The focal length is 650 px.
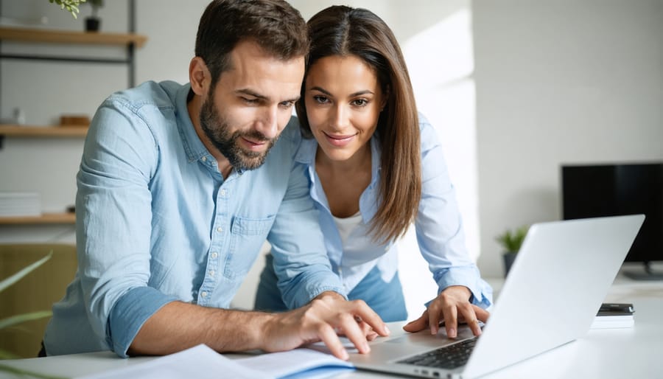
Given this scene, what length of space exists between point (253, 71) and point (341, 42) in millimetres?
310

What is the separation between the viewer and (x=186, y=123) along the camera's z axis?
1.37 m

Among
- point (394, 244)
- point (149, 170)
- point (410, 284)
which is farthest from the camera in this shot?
point (410, 284)

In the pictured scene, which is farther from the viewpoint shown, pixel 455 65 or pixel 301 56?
pixel 455 65

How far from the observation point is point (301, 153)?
5.12ft

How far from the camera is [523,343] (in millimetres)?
898

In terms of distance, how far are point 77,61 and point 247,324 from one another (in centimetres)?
291

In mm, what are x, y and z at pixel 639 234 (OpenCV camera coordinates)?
(1722, 253, 3635)

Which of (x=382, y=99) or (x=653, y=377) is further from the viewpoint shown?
(x=382, y=99)

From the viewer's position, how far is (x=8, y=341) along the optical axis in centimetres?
187

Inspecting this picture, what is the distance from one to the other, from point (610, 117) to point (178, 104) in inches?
131

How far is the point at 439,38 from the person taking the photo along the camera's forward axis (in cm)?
382

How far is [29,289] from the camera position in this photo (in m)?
1.84

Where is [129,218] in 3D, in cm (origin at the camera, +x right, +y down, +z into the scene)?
(-34, 5, 111)

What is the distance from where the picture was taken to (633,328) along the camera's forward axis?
120 cm

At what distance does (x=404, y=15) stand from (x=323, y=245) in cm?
259

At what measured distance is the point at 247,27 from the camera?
1.25 m

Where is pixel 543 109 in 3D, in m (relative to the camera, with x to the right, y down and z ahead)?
(1.29, -0.49, 3.95)

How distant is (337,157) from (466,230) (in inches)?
99.2

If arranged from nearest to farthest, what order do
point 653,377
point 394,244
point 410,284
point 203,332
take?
point 653,377 → point 203,332 → point 394,244 → point 410,284

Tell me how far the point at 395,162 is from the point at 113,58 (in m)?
2.49

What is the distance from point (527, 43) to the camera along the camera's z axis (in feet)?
12.9

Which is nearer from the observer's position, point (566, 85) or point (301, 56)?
point (301, 56)
